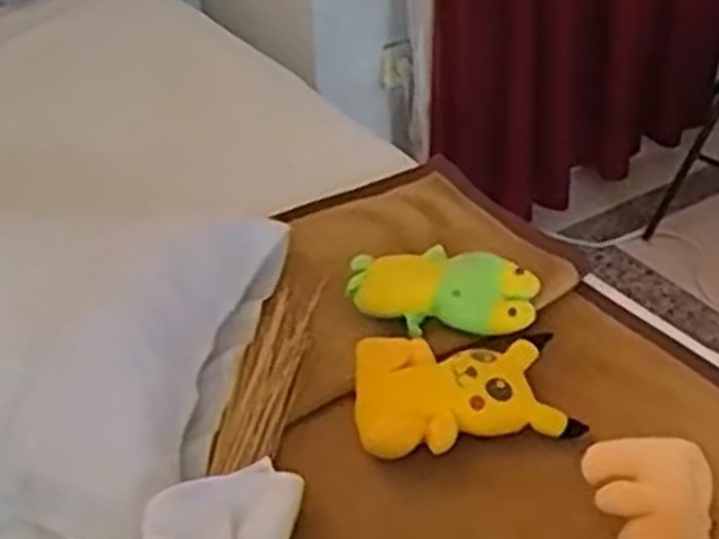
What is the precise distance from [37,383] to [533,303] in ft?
1.589

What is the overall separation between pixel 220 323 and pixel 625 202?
1472 millimetres

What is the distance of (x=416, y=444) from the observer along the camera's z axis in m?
0.891

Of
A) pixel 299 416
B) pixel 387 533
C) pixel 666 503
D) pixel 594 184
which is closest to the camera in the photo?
pixel 666 503

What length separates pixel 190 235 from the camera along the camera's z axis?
3.627 ft

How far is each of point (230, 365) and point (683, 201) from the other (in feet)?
4.713

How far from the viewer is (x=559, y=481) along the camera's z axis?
33.80 inches

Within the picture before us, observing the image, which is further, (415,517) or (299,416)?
(299,416)

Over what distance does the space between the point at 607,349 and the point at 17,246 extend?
2.070 feet

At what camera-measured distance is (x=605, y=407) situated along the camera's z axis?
92.4 cm

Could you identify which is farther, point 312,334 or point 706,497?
point 312,334

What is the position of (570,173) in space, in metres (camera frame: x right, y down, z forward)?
(0.468, -0.213, 2.261)

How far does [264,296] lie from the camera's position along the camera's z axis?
1.094m

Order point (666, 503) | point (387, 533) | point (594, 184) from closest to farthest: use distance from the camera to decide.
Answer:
point (666, 503) → point (387, 533) → point (594, 184)

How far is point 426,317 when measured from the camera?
3.428 feet

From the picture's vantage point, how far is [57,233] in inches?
43.20

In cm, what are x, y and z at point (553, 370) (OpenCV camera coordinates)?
(18.5, 9.7, 97.5)

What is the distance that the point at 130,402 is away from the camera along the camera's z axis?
0.822m

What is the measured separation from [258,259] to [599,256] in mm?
1148

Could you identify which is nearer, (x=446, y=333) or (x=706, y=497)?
(x=706, y=497)

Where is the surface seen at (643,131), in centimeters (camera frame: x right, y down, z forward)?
(62.7, -30.6, 225.3)

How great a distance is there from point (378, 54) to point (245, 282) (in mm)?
1132

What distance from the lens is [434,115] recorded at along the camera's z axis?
2.036 m
